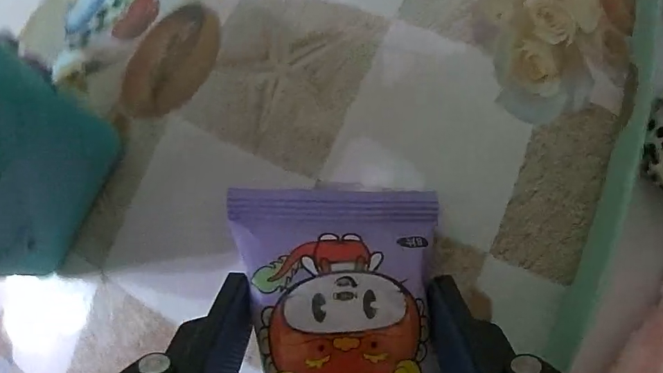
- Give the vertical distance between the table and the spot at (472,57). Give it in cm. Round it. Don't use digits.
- Zero centimetres.
